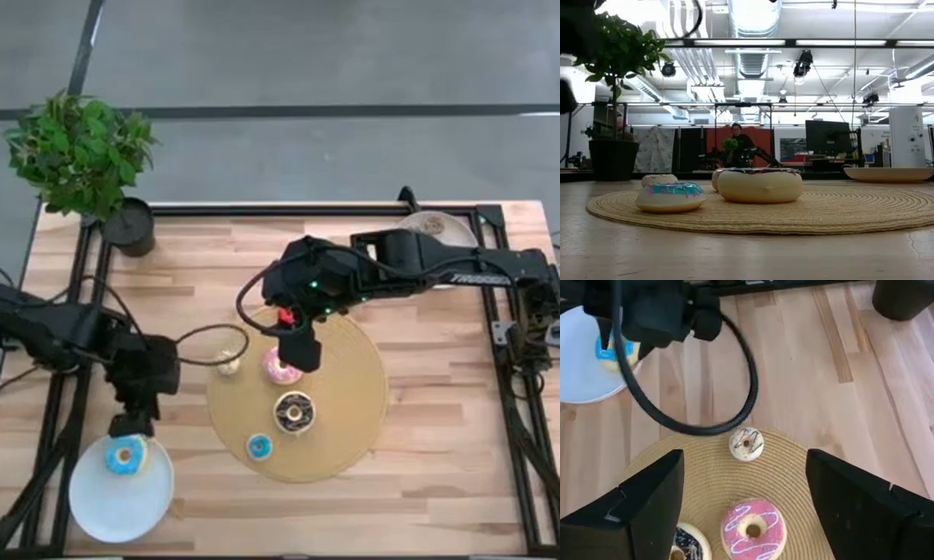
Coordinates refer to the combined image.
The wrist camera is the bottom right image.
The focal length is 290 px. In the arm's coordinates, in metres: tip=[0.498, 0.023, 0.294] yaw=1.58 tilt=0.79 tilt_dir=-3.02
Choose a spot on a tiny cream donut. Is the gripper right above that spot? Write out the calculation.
Tiny cream donut: pixel (746, 443)
Where the gripper would land: (758, 521)
Offset right in the picture ≈ -0.012 m
Offset up in the picture ≈ 0.105 m
Picture right, in the arm's axes = (cos(yaw), sin(yaw)) = (cos(1.58), sin(1.58)) = (-0.009, 1.000)
Picture up, in the arm's axes = (-sin(yaw), cos(yaw)) = (-1.000, -0.009)
Move = offset right × picture right + offset up × picture up = -0.012 × (-0.009, 1.000) + 0.105 × (-1.000, -0.009) = (-0.105, -0.013) m
New position = tip + move = (0.498, 0.023) + (-0.105, -0.013) = (0.393, 0.010) m
Distance to move = √((-0.105)² + (-0.013)²) = 0.106 m
Lined up (within 0.02 m)? 0.106 ≥ 0.02, so no
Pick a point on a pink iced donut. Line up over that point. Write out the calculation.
Pink iced donut: pixel (751, 530)
Where the gripper would land: (758, 521)
Offset right in the picture ≈ -0.008 m
Offset up in the picture ≈ -0.010 m
Picture right, in the arm's axes = (cos(yaw), sin(yaw)) = (cos(1.58), sin(1.58)) = (-0.009, 1.000)
Picture up, in the arm's axes = (-sin(yaw), cos(yaw)) = (-1.000, -0.009)
Move = offset right × picture right + offset up × picture up = -0.008 × (-0.009, 1.000) + (-0.010) × (-1.000, -0.009) = (0.010, -0.008) m
New position = tip + move = (0.498, 0.023) + (0.010, -0.008) = (0.508, 0.015) m
Distance to move = √(0.010² + (-0.008)²) = 0.013 m
Lined up before moving (within 0.02 m)? 0.013 < 0.02, so yes
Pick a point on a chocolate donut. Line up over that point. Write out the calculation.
Chocolate donut: pixel (679, 555)
Where the gripper would land: (758, 521)
Offset right in the picture ≈ -0.097 m
Offset up in the picture ≈ -0.038 m
Picture right, in the arm's axes = (cos(yaw), sin(yaw)) = (cos(1.58), sin(1.58)) = (-0.009, 1.000)
Picture up, in the arm's axes = (-sin(yaw), cos(yaw)) = (-1.000, -0.009)
Move = offset right × picture right + offset up × picture up = -0.097 × (-0.009, 1.000) + (-0.038) × (-1.000, -0.009) = (0.039, -0.097) m
New position = tip + move = (0.498, 0.023) + (0.039, -0.097) = (0.537, -0.074) m
Distance to move = √(0.039² + (-0.097)²) = 0.105 m
Lined up before moving (within 0.02 m)? 0.105 ≥ 0.02, so no
